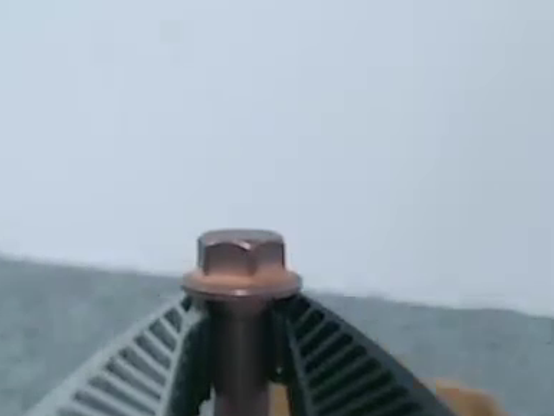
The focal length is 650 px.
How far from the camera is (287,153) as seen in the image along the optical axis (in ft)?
1.763

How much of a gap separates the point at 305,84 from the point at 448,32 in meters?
0.116

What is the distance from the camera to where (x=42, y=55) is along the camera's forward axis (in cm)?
48.1

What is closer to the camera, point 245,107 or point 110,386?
point 110,386

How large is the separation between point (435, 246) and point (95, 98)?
31.9 centimetres

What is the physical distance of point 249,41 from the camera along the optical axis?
1.612 ft

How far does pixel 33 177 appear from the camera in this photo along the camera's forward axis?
524mm

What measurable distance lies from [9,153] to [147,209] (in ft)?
0.372

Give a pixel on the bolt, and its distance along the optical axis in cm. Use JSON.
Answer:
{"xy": [238, 350], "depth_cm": 11.8}

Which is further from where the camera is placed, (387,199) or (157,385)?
(387,199)

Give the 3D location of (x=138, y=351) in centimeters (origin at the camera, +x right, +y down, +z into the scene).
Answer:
(-2.2, 2.3, 10.3)

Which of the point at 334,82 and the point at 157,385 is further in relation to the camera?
the point at 334,82

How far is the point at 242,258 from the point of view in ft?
0.387

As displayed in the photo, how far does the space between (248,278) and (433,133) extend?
44.8 centimetres

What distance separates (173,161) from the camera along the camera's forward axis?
530 mm

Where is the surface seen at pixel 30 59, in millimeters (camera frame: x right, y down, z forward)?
(-179, -108, 481)

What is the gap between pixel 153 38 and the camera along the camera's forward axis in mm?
483

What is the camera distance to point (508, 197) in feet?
1.873
